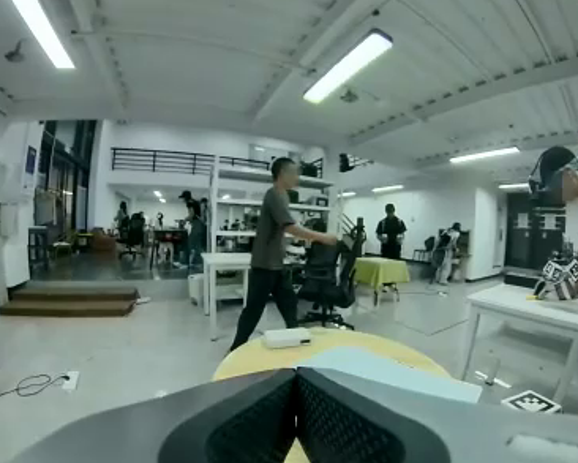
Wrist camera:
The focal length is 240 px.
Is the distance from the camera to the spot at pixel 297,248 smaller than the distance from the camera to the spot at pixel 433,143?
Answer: yes
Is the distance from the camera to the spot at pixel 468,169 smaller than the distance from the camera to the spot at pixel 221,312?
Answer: no
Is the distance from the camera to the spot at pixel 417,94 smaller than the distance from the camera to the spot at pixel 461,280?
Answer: yes
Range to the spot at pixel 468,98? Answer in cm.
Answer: 245
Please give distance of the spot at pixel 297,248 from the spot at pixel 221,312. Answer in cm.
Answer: 145
